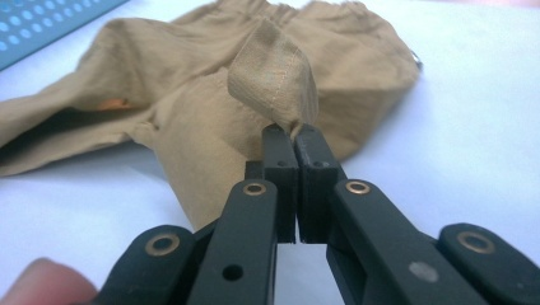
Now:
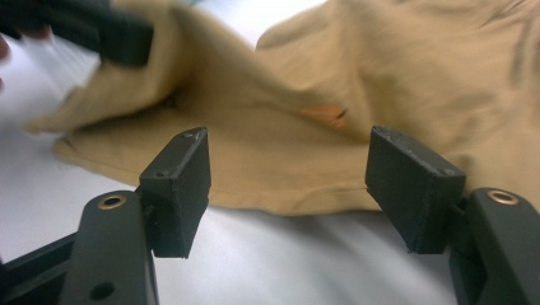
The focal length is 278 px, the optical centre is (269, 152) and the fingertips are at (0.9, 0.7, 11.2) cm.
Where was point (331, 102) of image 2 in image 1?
[113, 96]
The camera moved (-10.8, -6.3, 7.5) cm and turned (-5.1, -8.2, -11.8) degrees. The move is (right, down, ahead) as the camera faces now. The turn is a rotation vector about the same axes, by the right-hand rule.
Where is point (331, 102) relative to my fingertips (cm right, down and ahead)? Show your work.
Same point in image 1: (113, 96)
Lens distortion: small
Corrected for the turn = (113, 96) rotated by (5.1, 8.2, 11.8) degrees = (175, 48)
Shift in x = 175 − 331 = -156 px
Pixels from centre = 175 − 269 = -94 px
Depth = (focal length × move right − pixels from centre × move ahead) ÷ shift = (278 × (-10.8) − (-94) × 7.5) ÷ (-156) = (-3002.4 − (-705)) ÷ (-156) = -2297.4 ÷ (-156) = 14.7 cm
Right of the camera = (x − centre x) × depth ÷ focal length = (331 − 269) × 14.7 ÷ 278 = 3.3 cm
Down from the camera = (y − centre y) × depth ÷ focal length = (102 − 152) × 14.7 ÷ 278 = -2.6 cm
Offset = (right, down, depth) − fingertips = (3.3, -2.6, 14.7) − (0.9, 0.7, 11.2) = (2.4, -3.3, 3.5) cm
Is that point where the fingertips would close? no
